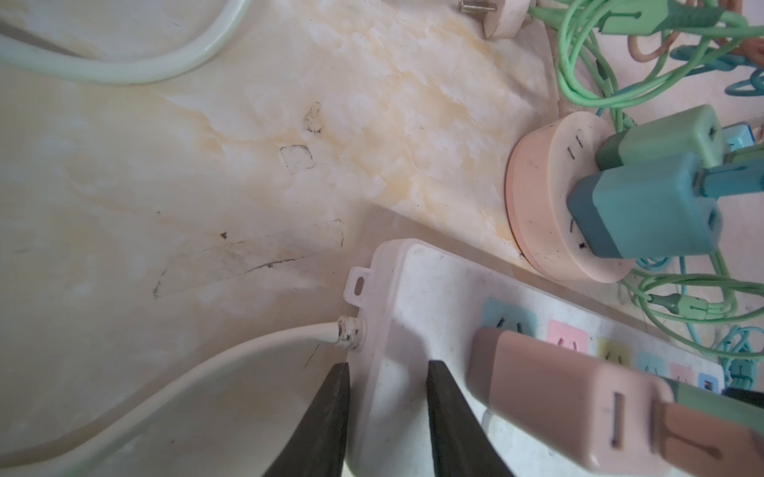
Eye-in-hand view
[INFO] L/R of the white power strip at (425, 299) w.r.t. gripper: right
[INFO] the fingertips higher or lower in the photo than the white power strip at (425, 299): lower
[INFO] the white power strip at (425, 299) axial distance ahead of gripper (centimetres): 1.8
